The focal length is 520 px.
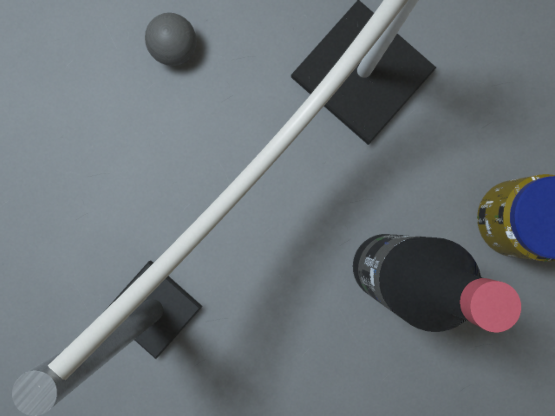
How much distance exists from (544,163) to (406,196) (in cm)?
16.7

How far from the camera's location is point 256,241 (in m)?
0.61

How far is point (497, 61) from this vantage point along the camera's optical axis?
2.029ft

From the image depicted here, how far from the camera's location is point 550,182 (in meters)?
0.52

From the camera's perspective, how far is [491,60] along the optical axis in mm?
618

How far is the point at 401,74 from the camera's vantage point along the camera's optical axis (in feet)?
1.97

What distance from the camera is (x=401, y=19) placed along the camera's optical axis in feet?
1.42

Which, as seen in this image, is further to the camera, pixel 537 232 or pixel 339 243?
pixel 339 243

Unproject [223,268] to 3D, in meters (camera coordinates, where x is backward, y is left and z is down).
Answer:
(-0.607, 0.063, 0.070)

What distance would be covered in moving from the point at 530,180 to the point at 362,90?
0.667 ft

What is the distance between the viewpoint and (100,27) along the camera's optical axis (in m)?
0.61

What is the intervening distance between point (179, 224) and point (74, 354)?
301mm

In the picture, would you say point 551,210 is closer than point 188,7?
Yes

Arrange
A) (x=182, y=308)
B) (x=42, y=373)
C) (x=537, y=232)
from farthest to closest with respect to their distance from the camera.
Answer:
(x=182, y=308)
(x=537, y=232)
(x=42, y=373)

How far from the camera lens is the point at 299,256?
60.8 cm

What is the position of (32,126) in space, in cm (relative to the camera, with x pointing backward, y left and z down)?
(-61.0, 28.5, -9.5)

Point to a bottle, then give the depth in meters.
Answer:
(433, 283), 0.375 meters

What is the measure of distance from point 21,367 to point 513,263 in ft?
1.91
